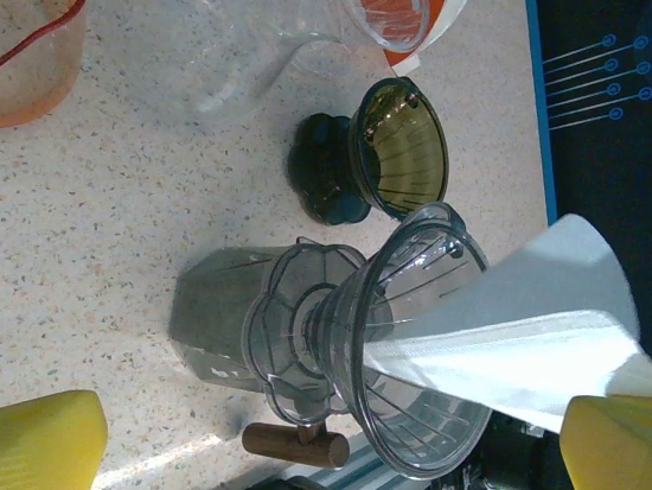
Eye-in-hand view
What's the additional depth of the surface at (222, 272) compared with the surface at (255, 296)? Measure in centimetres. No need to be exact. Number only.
4
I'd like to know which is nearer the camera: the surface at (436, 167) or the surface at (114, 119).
surface at (114, 119)
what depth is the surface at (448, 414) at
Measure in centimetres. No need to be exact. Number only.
21
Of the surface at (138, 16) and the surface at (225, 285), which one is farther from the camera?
surface at (138, 16)
